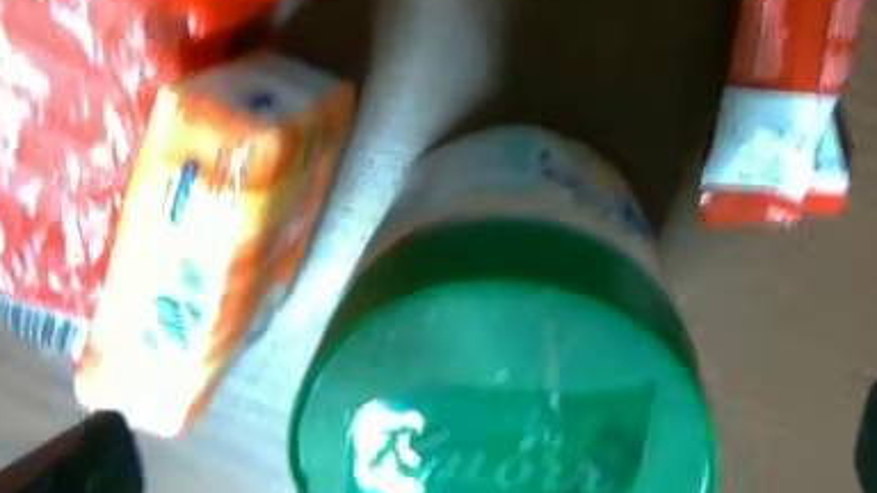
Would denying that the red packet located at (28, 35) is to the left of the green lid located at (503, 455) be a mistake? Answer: Yes
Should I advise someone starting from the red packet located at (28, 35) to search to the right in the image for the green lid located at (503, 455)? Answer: Yes
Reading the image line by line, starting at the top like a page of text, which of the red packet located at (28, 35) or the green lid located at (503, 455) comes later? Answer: The green lid
